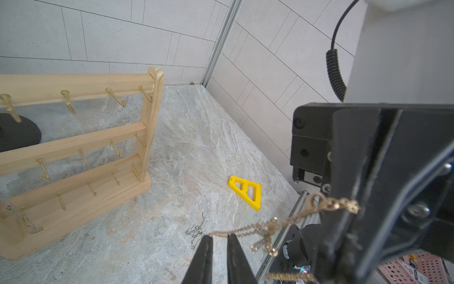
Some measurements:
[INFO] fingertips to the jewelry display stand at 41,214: 0.363 m
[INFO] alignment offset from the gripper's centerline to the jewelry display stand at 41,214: 0.311 m left; 0.130 m down
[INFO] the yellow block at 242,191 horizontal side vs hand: Right
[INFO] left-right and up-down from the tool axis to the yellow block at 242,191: 0.070 m right; 0.260 m down
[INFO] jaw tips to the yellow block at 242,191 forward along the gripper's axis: 0.337 m
